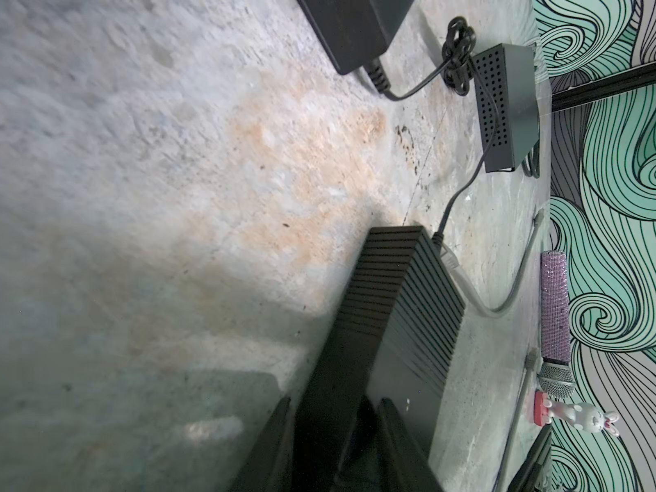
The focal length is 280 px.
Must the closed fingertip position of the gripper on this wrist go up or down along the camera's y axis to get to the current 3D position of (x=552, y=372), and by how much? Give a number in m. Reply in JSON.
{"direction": "down", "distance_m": 0.150}

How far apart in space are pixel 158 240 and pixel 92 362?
0.029 m

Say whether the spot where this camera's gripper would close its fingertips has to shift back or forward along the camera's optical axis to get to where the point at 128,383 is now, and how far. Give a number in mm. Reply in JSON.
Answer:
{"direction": "back", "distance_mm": 26}

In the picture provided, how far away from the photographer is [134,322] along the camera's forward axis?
68mm

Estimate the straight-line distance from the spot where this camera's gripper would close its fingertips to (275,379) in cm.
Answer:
2.1

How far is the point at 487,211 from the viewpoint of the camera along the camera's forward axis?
0.280 metres

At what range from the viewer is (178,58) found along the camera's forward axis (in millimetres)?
77

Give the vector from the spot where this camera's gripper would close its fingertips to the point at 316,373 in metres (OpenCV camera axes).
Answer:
(-0.004, -0.008, 0.011)

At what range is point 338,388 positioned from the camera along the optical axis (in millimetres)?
94

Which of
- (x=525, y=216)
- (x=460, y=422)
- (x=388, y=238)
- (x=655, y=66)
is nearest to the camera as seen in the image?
(x=388, y=238)

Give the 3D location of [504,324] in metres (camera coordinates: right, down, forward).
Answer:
(0.211, 0.088, 0.326)

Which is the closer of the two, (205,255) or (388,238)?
(205,255)

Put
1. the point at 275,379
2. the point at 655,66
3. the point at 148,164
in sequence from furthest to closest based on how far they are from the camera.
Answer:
the point at 655,66
the point at 275,379
the point at 148,164

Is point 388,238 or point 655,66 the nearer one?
point 388,238

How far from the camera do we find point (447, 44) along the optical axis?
7.00 inches

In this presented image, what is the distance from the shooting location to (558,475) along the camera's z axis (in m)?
0.588

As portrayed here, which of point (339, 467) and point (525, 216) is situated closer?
point (339, 467)

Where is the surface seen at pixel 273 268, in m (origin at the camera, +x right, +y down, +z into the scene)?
(-0.019, 0.007, 0.097)

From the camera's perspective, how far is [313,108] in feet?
0.368

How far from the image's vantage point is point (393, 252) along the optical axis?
0.116 m

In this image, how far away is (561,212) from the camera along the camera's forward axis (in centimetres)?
67.3

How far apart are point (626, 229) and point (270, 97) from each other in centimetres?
83.0

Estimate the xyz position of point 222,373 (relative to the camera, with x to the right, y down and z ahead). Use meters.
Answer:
(-0.032, 0.036, 0.083)

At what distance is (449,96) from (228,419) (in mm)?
238

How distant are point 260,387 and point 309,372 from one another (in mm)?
22

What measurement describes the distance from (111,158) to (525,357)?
52.5cm

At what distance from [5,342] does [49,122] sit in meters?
0.042
